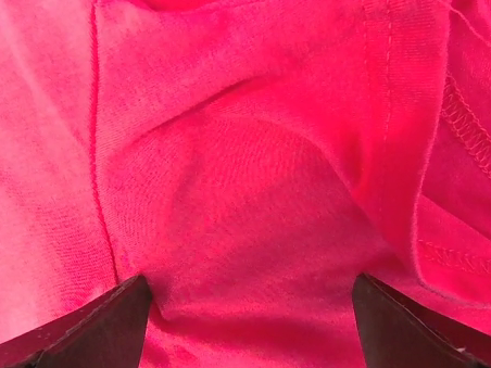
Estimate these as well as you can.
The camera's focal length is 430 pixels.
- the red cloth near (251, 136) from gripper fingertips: 5 cm
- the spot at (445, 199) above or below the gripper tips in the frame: above
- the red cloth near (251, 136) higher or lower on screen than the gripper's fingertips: higher
